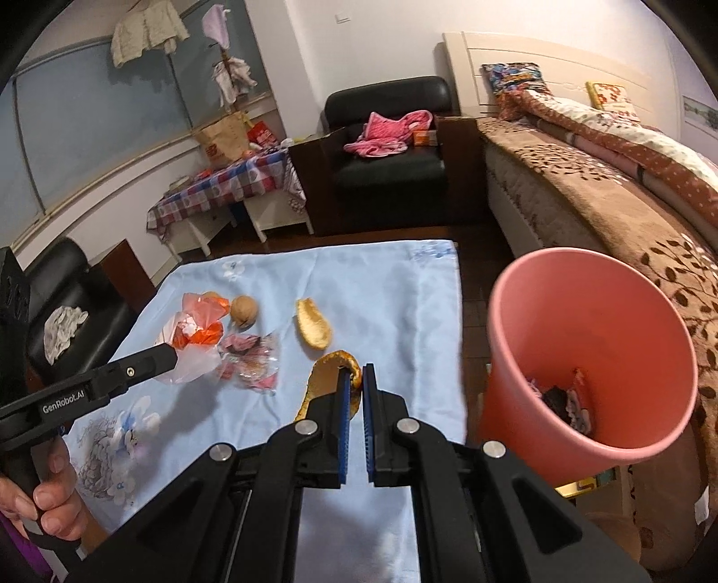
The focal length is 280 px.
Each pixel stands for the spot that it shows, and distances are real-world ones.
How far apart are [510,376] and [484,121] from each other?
1517 millimetres

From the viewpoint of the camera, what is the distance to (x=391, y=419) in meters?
0.086

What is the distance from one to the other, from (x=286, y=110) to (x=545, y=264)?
1.997m

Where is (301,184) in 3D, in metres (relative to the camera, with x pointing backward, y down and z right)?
(-1.297, -0.613, -0.282)

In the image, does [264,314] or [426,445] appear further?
[264,314]

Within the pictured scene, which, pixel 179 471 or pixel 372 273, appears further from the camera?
pixel 372 273

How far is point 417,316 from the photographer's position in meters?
0.251

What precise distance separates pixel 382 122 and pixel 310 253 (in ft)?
4.316

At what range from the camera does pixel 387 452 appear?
0.235 feet

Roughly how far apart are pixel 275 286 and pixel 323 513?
27.9 centimetres

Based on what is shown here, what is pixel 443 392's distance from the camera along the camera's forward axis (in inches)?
7.53

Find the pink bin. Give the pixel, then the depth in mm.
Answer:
(584,350), 268 mm

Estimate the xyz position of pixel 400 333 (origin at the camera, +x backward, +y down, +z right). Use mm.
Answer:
(-251, 26, 40)

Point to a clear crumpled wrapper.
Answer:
(251, 359)

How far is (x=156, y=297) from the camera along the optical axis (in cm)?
42.6

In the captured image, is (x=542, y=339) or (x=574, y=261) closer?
(x=574, y=261)

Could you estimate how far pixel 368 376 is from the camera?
0.109 meters

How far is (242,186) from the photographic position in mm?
1368

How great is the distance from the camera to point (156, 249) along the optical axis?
1699 millimetres
